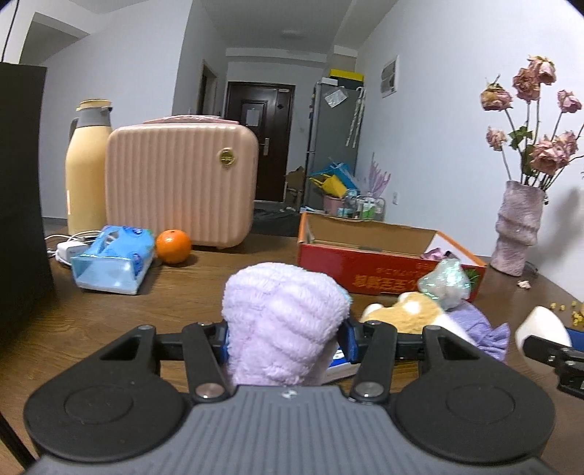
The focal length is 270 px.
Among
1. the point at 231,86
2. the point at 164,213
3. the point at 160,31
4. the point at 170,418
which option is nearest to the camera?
the point at 170,418

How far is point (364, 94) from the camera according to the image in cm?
269.8

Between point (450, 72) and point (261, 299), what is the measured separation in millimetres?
1629

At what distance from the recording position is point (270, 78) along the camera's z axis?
4.109 m

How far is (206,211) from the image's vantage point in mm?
477

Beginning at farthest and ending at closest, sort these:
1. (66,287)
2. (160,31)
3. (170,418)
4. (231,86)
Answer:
(231,86)
(160,31)
(66,287)
(170,418)

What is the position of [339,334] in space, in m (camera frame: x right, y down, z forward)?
(0.022, 0.040, 0.116)

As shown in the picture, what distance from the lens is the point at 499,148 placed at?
20.98 inches

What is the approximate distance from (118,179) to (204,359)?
0.501m

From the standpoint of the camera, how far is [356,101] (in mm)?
2740

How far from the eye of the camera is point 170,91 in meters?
2.198

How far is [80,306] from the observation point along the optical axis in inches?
10.82

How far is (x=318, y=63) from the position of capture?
3.867 meters

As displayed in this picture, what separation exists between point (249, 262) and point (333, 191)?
2.282 meters

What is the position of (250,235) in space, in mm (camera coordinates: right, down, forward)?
(-91, -21, 624)

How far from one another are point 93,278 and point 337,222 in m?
0.489

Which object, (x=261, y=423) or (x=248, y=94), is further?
(x=248, y=94)

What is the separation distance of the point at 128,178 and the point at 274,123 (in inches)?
175.01

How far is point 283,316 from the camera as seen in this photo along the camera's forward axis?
10.1 cm

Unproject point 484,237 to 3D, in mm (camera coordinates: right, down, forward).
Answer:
(804, -27, 925)

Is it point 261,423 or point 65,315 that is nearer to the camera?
point 261,423

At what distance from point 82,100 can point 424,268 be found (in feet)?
11.416
